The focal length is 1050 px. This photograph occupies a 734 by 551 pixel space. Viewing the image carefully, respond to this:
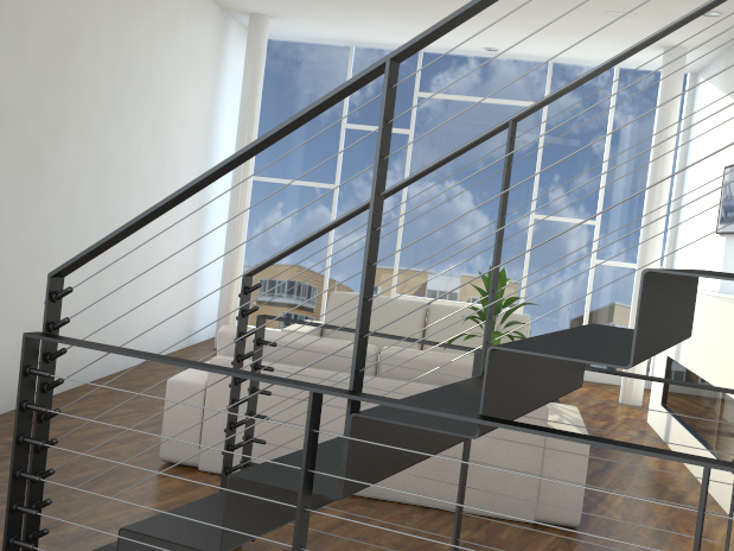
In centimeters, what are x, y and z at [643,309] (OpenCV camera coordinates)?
(47, 6, 182)

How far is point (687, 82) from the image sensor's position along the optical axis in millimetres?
8125

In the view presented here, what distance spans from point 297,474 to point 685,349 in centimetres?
396

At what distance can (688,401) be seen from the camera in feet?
18.2

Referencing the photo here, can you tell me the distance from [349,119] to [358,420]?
6585 mm

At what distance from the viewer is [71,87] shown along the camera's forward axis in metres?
4.92

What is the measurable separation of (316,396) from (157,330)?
16.2 feet

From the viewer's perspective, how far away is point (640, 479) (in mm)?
4889

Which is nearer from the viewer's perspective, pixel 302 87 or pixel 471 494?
pixel 471 494

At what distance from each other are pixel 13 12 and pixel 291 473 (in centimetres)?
289

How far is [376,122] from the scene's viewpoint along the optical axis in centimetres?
840

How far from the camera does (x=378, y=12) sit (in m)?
6.93

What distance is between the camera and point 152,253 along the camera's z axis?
6.43m

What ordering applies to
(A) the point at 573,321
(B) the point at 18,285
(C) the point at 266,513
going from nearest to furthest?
(C) the point at 266,513
(B) the point at 18,285
(A) the point at 573,321

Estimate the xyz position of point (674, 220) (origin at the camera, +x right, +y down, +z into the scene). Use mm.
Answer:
(2315, -417, 8111)

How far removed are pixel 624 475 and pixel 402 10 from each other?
335cm

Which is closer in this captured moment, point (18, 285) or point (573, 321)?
point (18, 285)

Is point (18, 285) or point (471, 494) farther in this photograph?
point (18, 285)

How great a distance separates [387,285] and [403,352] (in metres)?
4.46

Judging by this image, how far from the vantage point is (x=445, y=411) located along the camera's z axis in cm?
186

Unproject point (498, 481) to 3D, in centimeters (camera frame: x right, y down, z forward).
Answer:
(48, 75, 388)

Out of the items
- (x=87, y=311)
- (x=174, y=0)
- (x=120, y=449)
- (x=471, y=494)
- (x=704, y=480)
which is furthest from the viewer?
(x=174, y=0)

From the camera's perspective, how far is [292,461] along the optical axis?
7.36 ft
